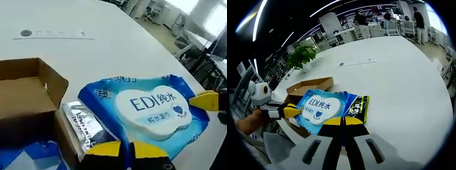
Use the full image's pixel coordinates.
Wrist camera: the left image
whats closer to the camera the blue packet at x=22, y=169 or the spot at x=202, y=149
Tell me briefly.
The blue packet at x=22, y=169 is nearer the lens.
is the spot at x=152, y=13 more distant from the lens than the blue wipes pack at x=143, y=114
Yes
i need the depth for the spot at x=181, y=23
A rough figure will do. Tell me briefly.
Around 379 centimetres.
